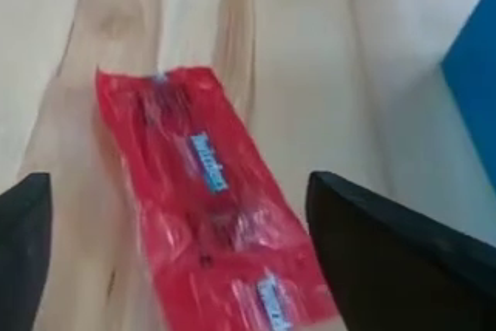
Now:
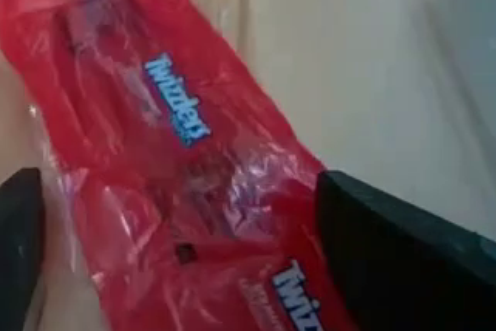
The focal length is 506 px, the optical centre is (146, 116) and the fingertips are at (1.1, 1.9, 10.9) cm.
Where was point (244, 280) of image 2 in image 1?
[240, 282]
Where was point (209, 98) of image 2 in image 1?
[230, 165]
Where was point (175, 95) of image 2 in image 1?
[208, 160]
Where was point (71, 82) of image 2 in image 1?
[143, 143]
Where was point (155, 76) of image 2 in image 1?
[197, 146]
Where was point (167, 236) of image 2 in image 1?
[195, 249]
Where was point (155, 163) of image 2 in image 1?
[192, 202]
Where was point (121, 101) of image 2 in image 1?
[174, 159]
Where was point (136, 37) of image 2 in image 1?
[186, 117]
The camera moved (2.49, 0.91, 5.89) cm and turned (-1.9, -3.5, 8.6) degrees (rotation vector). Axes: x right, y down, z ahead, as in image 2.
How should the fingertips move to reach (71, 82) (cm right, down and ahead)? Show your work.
Match in image 1: (143, 143)
Lens distortion: small
Corrected for the turn = (143, 143) rotated by (1.9, 3.5, -8.6) degrees = (177, 124)
Shift in x = 177 - 71 = 106 px
Pixels from centre = 177 - 146 = 31 px
Depth = (focal length * move right - pixels from centre * move ahead) / shift = (506 * 2.49 - 31 * 5.89) / 106 = (1259.94 - 182.59) / 106 = 1077.35 / 106 = 10.2 cm
Right of the camera = (x - centre x) * depth / focal length = (71 - 146) * 10.2 / 506 = -1.5 cm
Down from the camera = (y - centre y) * depth / focal length = (82 - 116) * 10.2 / 506 = -0.7 cm
From the fingertips = (right, down, depth) - fingertips = (-1.5, -0.7, 10.2) - (1.1, 1.9, 10.9) = (-2.6, -2.6, -0.7) cm
Between the fingers? no
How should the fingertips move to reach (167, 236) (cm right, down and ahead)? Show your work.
Match in image 1: (195, 249)
Lens distortion: small
Corrected for the turn = (195, 249) rotated by (1.9, 3.5, -8.6) degrees = (244, 221)
Shift in x = 244 - 167 = 77 px
Pixels from centre = 244 - 146 = 98 px
Depth = (focal length * move right - pixels from centre * move ahead) / shift = (506 * 2.49 - 98 * 5.89) / 77 = (1259.94 - 577.22) / 77 = 682.72 / 77 = 8.9 cm
Right of the camera = (x - centre x) * depth / focal length = (167 - 146) * 8.9 / 506 = 0.4 cm
Down from the camera = (y - centre y) * depth / focal length = (236 - 116) * 8.9 / 506 = 2.1 cm
From the fingertips = (right, down, depth) - fingertips = (0.4, 2.1, 8.9) - (1.1, 1.9, 10.9) = (-0.7, 0.2, -2.0) cm
Between the fingers? yes
